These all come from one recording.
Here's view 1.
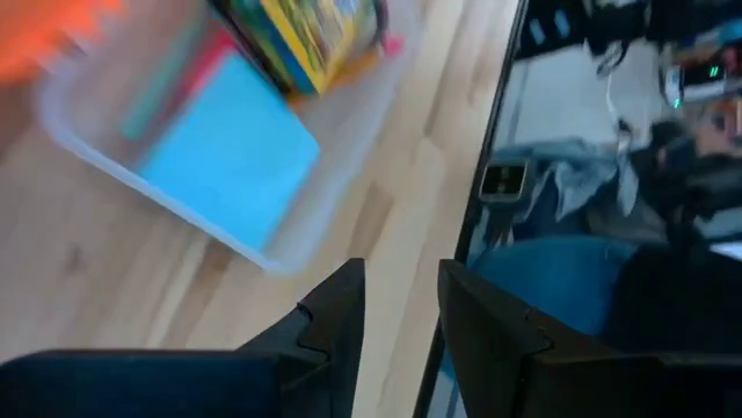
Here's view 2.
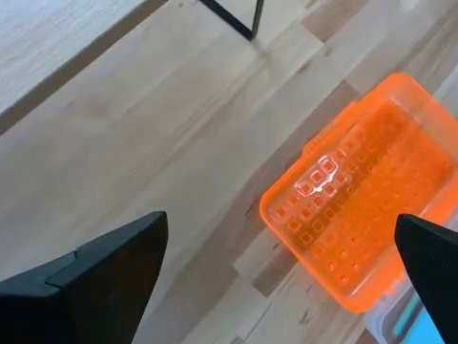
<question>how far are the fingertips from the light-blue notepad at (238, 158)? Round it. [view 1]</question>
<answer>~14 cm</answer>
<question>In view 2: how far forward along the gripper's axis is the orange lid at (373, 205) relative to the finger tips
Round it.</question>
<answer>~19 cm</answer>
